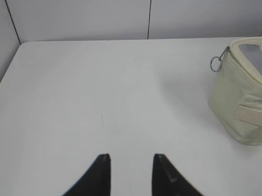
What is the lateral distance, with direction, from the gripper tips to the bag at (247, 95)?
right: 186 mm
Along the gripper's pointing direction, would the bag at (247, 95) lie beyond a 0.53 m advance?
no
